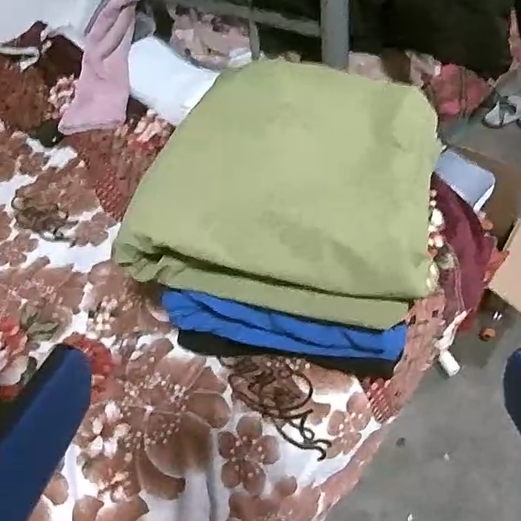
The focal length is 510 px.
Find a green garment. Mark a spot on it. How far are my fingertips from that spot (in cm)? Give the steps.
Where the fingertips would meet: at (306, 351), depth ~ 12.9 cm
Green garment: at (285, 196), depth ~ 51.7 cm
Ahead = object depth - fingertip depth = 51.7 - 12.9 = 38.8 cm
Right of the fingertips ~ -1.7 cm
Down from the fingertips ~ -5.2 cm
Straight-line distance = sqrt(ahead**2 + right**2 + down**2) = sqrt(38.8**2 + (-1.7)**2 + (-5.2)**2) = 39.2 cm
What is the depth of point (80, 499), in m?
0.468
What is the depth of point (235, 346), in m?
0.615
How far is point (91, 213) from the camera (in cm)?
86.7
